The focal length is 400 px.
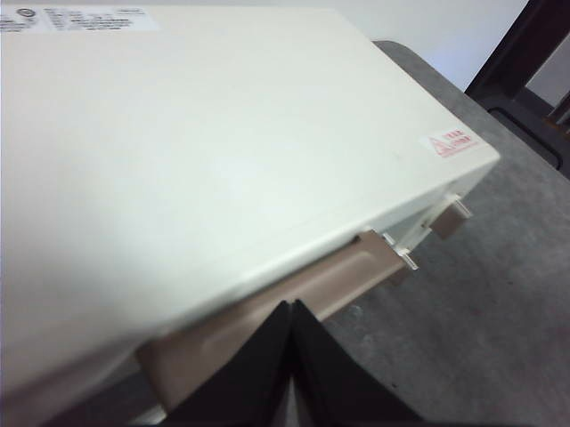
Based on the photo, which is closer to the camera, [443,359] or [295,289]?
[295,289]

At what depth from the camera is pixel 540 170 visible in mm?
762

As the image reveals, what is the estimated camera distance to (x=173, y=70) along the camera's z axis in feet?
0.785

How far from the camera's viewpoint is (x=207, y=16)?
0.972ft

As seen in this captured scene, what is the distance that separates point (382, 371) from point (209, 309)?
0.924ft

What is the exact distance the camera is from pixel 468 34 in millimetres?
1214

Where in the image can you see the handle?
[294, 298]

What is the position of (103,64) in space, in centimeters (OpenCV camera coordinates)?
(-10.2, -8.2, 22.2)

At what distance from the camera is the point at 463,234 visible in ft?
1.848

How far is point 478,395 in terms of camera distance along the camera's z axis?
405mm

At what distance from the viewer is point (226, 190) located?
19.0 cm

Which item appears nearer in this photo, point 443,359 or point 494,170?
point 443,359

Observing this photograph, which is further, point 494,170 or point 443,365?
point 494,170

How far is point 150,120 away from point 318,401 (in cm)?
17.3

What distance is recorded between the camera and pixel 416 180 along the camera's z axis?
24.3 cm

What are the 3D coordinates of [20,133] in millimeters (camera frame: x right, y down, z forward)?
(-116, -34, 174)

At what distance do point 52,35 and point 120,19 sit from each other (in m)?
0.047

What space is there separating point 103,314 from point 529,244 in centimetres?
62.0
